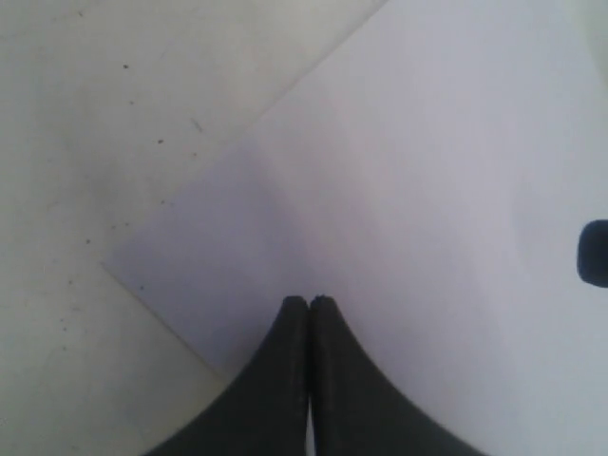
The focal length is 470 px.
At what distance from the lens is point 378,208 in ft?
0.537

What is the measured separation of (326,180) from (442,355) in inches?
2.98

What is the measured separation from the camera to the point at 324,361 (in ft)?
0.281

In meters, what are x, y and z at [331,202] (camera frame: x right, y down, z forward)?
(0.010, -0.001, 0.155)

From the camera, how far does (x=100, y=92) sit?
0.408 feet

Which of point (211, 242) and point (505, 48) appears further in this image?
point (505, 48)

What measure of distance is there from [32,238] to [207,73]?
2.58 inches

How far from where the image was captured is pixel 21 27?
0.118 metres

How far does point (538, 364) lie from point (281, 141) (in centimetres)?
13.6

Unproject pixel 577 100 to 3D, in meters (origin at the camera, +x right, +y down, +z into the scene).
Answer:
(0.132, -0.051, 0.227)

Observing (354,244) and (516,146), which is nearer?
(354,244)

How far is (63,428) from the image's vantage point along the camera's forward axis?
0.361ft

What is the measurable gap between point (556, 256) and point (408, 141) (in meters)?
0.089

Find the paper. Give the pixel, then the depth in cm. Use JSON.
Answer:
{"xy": [427, 171], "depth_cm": 17.6}

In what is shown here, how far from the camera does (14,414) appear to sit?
0.106 meters

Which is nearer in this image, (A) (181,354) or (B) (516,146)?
(A) (181,354)

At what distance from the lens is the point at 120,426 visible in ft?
0.380

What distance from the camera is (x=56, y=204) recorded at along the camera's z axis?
0.380ft
